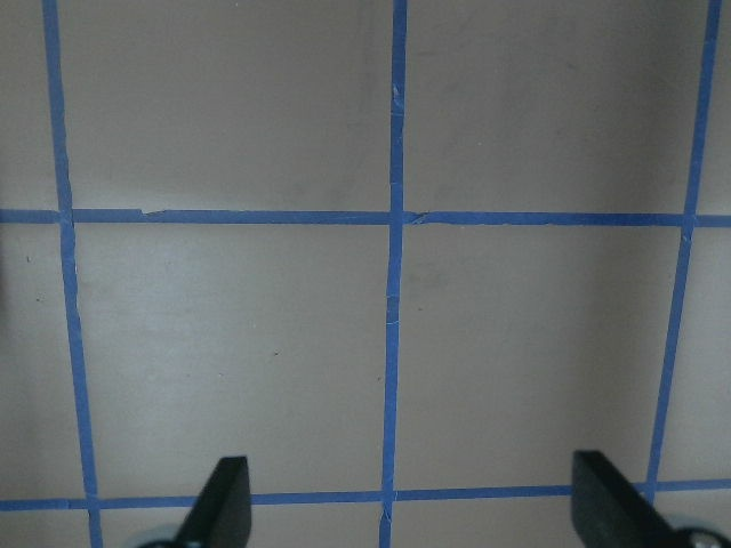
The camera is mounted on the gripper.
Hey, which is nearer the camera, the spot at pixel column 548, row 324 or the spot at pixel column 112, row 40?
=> spot at pixel column 112, row 40
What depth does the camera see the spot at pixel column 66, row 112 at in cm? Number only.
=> 37.8
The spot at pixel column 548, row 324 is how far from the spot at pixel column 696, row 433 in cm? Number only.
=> 17.9
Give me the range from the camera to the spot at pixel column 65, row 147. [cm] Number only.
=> 38.4
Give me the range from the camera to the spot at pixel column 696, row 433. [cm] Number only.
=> 47.5
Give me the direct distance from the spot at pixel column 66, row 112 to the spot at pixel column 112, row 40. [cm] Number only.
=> 6.1
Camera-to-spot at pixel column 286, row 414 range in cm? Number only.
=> 44.0
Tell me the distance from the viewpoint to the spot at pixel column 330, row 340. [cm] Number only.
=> 43.0
